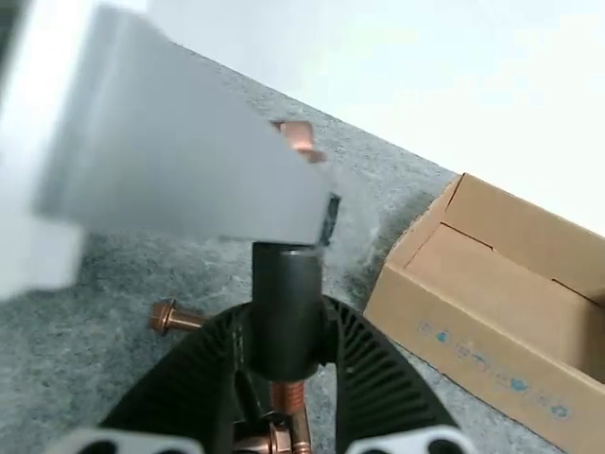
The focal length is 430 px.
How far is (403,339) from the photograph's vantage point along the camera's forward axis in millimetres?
252

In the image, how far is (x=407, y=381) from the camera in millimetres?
91

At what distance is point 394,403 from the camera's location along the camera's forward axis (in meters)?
0.085

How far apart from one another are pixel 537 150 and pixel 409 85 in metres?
0.139

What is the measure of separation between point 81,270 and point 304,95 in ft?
1.107

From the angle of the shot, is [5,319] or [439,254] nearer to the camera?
[5,319]

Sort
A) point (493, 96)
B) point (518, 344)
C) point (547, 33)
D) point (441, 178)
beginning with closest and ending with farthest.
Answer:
point (518, 344) → point (547, 33) → point (493, 96) → point (441, 178)

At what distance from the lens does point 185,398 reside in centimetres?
8.2

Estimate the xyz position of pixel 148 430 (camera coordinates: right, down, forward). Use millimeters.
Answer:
(-28, 35, 74)

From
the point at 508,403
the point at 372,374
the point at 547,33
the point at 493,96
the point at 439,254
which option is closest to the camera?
the point at 372,374

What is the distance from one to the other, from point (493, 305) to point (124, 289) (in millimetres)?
244

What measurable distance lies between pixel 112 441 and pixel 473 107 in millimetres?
426

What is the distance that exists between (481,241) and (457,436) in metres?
0.304

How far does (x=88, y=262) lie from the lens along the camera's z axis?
25.5cm

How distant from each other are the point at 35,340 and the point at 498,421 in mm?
244

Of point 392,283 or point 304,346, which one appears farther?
point 392,283

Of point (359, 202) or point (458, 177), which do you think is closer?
point (458, 177)

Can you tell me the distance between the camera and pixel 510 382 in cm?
22.4

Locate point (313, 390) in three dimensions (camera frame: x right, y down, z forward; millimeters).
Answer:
(0, 85, 223)

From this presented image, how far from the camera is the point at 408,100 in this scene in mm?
448

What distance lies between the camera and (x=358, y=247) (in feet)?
1.058

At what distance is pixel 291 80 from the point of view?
50.6 centimetres

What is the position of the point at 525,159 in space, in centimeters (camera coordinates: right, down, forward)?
(20.6, -6.6, 41.7)
